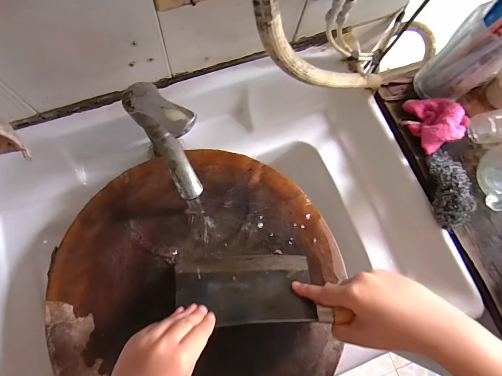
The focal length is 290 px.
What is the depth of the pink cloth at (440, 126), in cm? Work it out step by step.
Opposite edges: (402, 122), (469, 122)
True size ≈ 10.1 cm
Size in pixels = 469 − 402 = 67 px
Distance = focal length × true size / size in pixels = 290 × 10.1 / 67 = 43.7 cm
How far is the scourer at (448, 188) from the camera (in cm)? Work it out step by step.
Opposite edges: (440, 148), (459, 225)
True size ≈ 11.4 cm
Size in pixels = √((459 − 440)² + (225 − 148)²) = 79 px
Distance = focal length × true size / size in pixels = 290 × 11.4 / 79 = 41.8 cm
